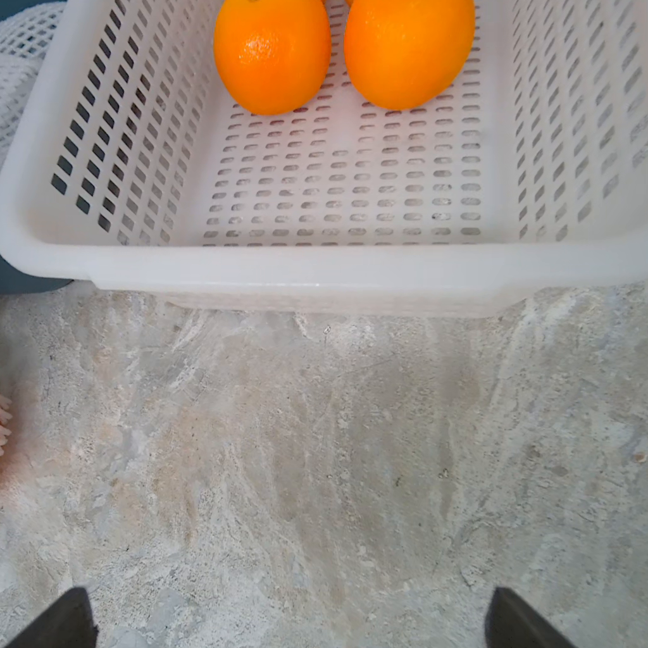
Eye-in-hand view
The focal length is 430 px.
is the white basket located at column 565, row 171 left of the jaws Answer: no
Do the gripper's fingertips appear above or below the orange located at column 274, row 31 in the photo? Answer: below
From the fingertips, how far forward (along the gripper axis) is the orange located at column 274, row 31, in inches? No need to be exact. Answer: 10 in
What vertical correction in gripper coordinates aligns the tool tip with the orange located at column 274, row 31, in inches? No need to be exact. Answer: 5 in up
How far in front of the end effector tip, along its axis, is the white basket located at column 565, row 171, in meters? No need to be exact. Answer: 0.15 m
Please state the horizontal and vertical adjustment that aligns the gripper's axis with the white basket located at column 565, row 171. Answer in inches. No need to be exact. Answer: 5 in right, 3 in up
